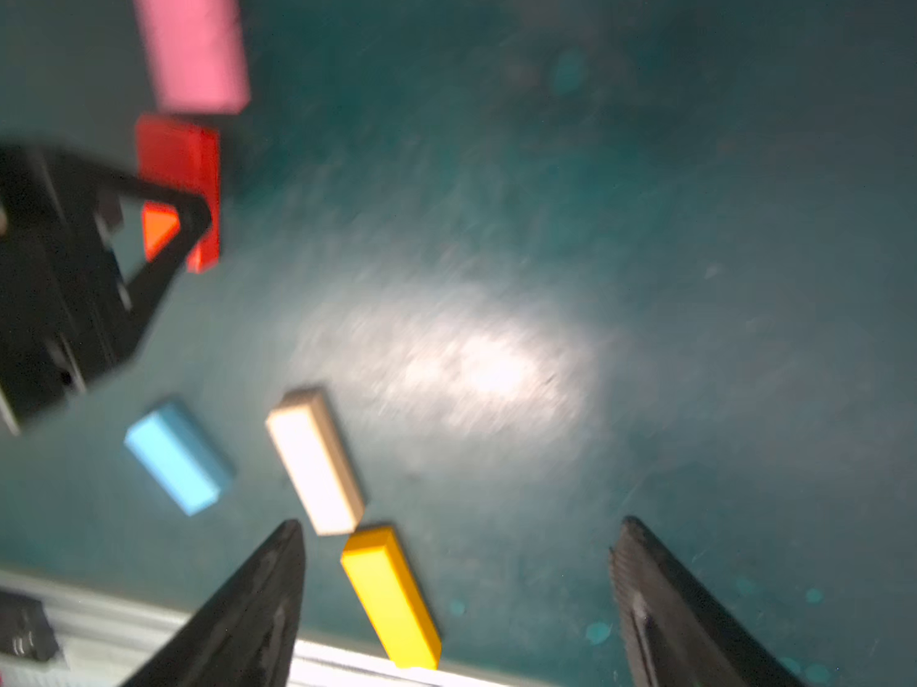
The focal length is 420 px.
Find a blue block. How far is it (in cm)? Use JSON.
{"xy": [166, 444], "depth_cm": 24.1}
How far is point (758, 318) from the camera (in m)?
0.18
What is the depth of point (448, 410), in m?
0.22
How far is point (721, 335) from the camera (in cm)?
18.4
